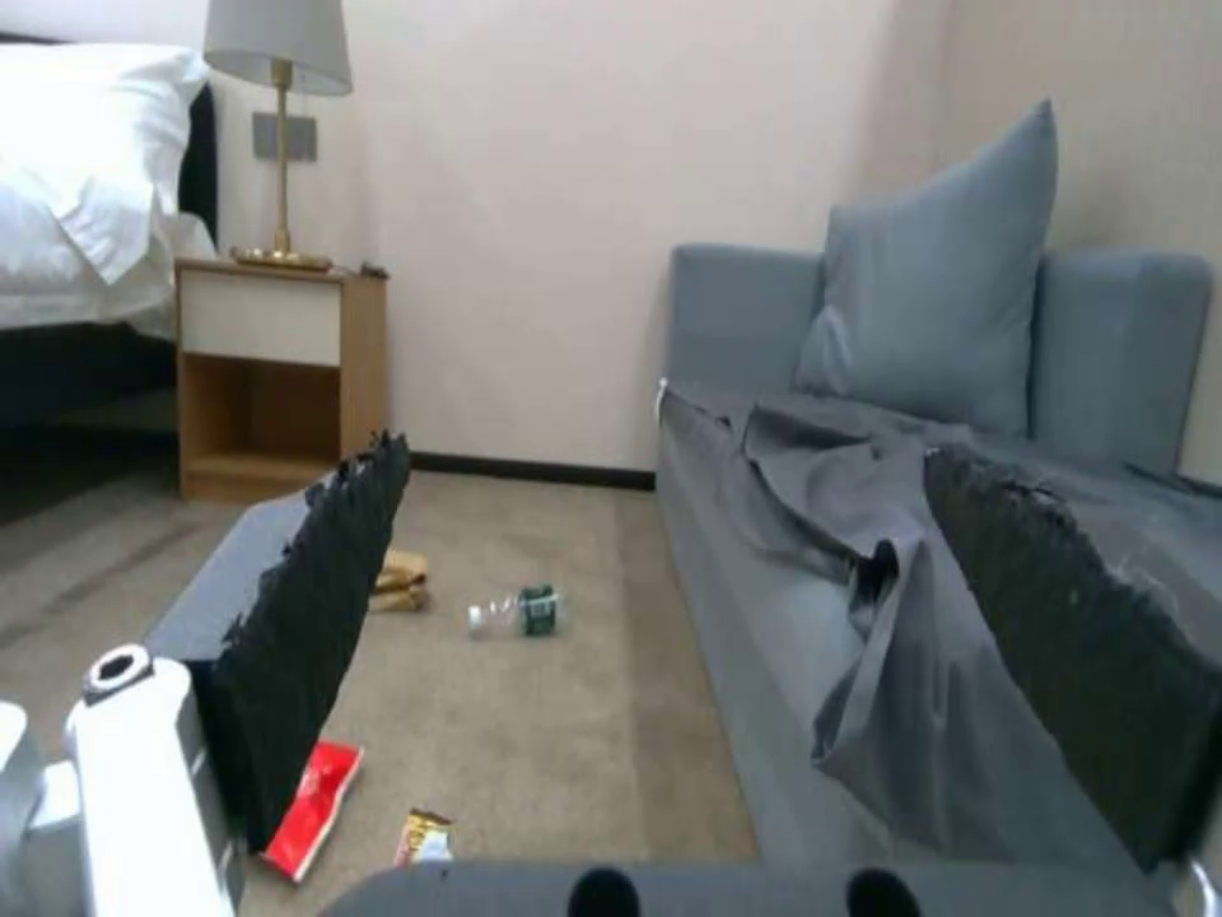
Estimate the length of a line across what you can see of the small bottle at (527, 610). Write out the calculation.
True span ~ 16.2 cm
Edge pixels: (468, 613), (561, 609)
Span in pixels = sqrt((561 - 468)**2 + (613 - 609)**2) = 93 px
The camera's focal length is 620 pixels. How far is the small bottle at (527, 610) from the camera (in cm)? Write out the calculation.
Depth = focal length * true span / span in pixels = 620 * 16.2 / 93 = 108.0 cm
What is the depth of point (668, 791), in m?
0.795
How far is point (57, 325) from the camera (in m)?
1.215
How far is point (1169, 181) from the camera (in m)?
1.025
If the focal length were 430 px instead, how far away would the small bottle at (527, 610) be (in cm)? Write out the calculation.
Depth = focal length * true span / span in pixels = 430 * 16.2 / 93 = 74.9 cm
